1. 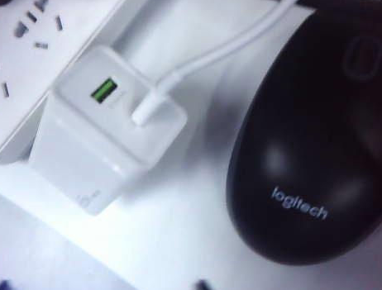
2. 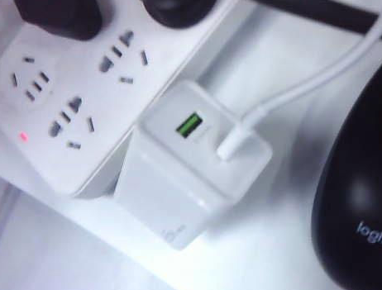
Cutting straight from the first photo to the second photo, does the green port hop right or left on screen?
right
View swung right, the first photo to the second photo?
no
